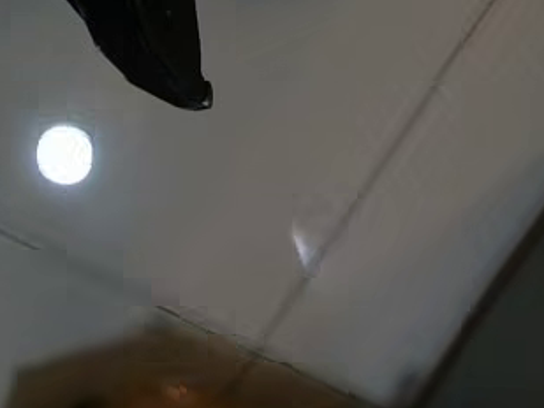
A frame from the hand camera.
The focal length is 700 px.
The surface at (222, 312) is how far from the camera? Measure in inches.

30.9 in or so.

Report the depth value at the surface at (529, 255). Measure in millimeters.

Depth: 794 mm.

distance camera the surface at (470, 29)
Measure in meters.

Its depth is about 0.707 m.

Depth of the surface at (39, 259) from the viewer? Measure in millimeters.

About 731 mm from the camera.

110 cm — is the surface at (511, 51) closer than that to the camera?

Yes.

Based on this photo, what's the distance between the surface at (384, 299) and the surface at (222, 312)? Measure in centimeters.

The distance is about 18.7 cm.

